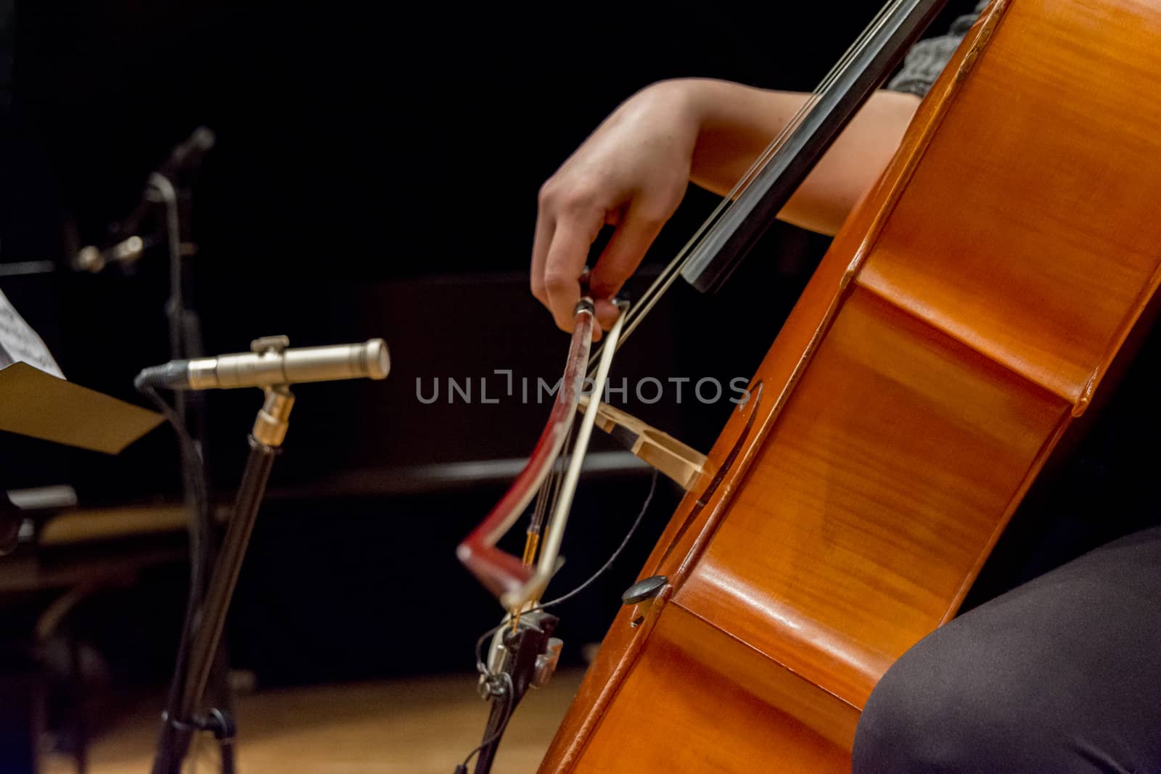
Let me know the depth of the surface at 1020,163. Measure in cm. Depth: 99.4 cm.
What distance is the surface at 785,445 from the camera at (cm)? 98.9 cm.
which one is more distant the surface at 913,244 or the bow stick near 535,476 That would be the surface at 913,244.
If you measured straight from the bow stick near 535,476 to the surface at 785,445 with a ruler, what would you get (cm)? Estimated: 36.2 cm.
